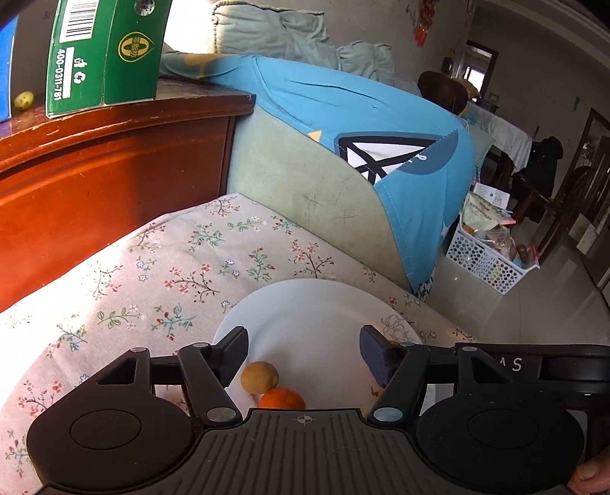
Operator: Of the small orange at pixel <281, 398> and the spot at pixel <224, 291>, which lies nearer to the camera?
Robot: The small orange at pixel <281, 398>.
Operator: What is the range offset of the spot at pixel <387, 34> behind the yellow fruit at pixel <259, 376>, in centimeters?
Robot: Around 92.2 centimetres.
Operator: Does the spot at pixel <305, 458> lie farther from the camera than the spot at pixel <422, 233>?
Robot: Nope.
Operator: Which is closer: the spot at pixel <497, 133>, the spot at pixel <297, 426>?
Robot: The spot at pixel <297, 426>.
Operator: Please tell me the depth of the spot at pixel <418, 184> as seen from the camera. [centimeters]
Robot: Around 27.8 centimetres.
